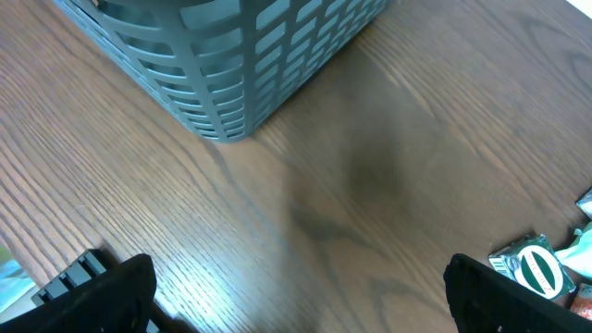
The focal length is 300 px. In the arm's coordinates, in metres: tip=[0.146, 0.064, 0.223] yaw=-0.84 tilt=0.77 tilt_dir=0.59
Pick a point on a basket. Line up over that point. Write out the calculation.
Basket: at (232, 65)
Where the gripper would land: (266, 265)
Gap right in the picture ≈ -0.032 m
Gap up in the picture ≈ 0.119 m
Picture right, in the arm's axes = (cos(yaw), sin(yaw)) = (cos(-0.84), sin(-0.84)) = (0.667, -0.745)
Picture up, in the arm's axes = (-sin(yaw), cos(yaw)) = (0.745, 0.667)
Move = gap right * picture right + gap up * picture up = -0.032 * (0.667, -0.745) + 0.119 * (0.745, 0.667) = (0.067, 0.103) m
Target = tip + move = (0.146, 0.064) + (0.067, 0.103) = (0.213, 0.167) m
Length of the move = sqrt(0.067^2 + 0.103^2) = 0.123 m
Lined up before moving (within 0.02 m)? 0.123 >= 0.02, so no
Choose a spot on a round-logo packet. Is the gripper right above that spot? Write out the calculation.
Round-logo packet: at (529, 269)
Where the gripper would land: (266, 265)
Gap right in the picture ≈ 0.279 m
Gap up in the picture ≈ -0.004 m
Picture right, in the arm's axes = (cos(yaw), sin(yaw)) = (cos(-0.84), sin(-0.84)) = (0.667, -0.745)
Picture up, in the arm's axes = (-sin(yaw), cos(yaw)) = (0.745, 0.667)
Move = gap right * picture right + gap up * picture up = 0.279 * (0.667, -0.745) + (-0.004) * (0.745, 0.667) = (0.183, -0.211) m
Target = tip + move = (0.146, 0.064) + (0.183, -0.211) = (0.329, -0.147) m
Length of the move = sqrt(0.183^2 + (-0.211)^2) = 0.279 m
Lined up (within 0.02 m)? 0.279 >= 0.02, so no
